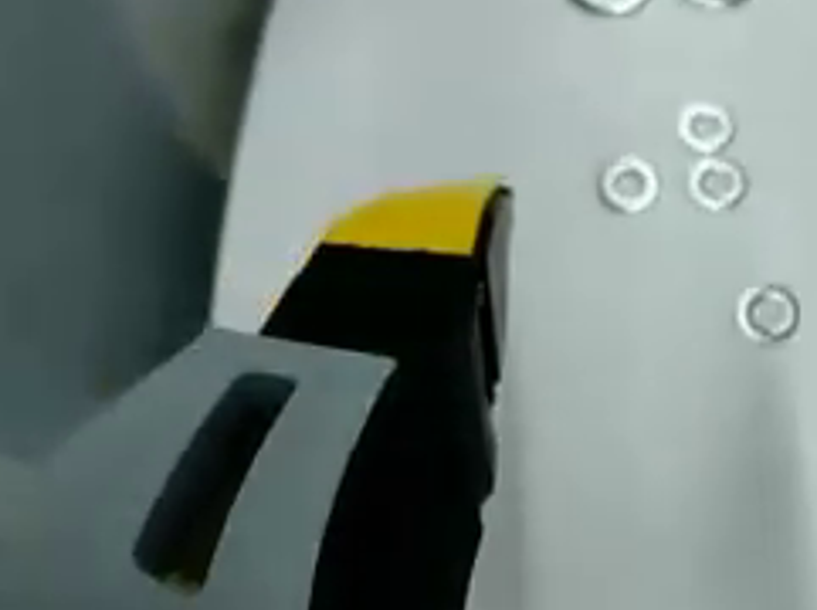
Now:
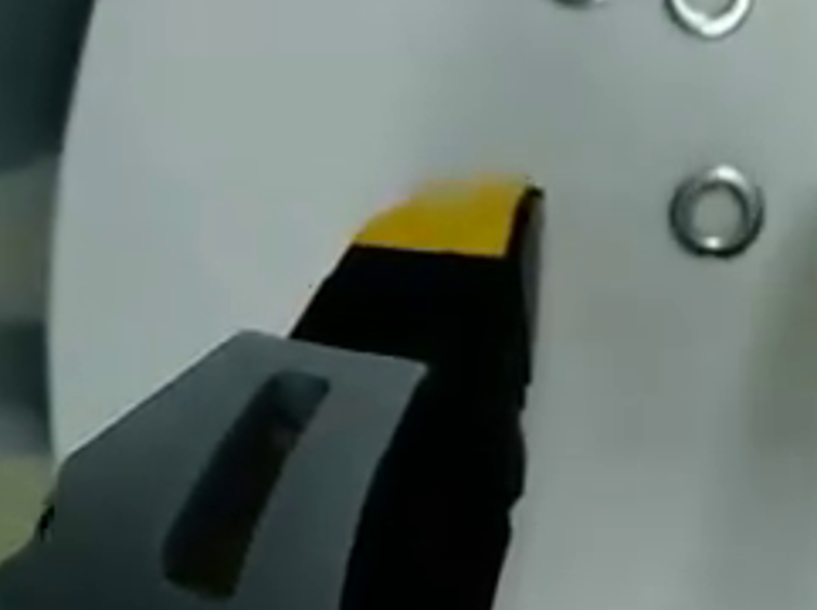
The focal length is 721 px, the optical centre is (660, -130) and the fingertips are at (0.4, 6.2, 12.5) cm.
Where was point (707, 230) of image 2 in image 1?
[754, 329]
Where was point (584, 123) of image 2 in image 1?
[656, 282]
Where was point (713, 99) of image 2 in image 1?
[738, 246]
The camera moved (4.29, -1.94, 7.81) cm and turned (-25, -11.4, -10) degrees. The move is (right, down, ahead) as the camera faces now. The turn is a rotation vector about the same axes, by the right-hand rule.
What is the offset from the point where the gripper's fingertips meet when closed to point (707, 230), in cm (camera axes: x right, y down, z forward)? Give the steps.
Match in image 1: (754, 329)
Lens distortion: too large to triangulate
Estimated depth ≈ 13.3 cm
Right of the camera ≈ 1.0 cm
Down from the camera ≈ 7.3 cm
From the fingertips = (right, down, depth) - fingertips = (1.0, 7.3, 13.3) - (0.4, 6.2, 12.5) = (0.6, 1.1, 0.8) cm
Between the fingers? maybe
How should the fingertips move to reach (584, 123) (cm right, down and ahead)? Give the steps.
Match in image 1: (656, 282)
Lens distortion: too large to triangulate
Estimated depth ≈ 14.3 cm
Right of the camera ≈ -1.6 cm
Down from the camera ≈ 5.3 cm
From the fingertips = (right, down, depth) - fingertips = (-1.6, 5.3, 14.3) - (0.4, 6.2, 12.5) = (-2.0, -0.9, 1.8) cm
Between the fingers? no
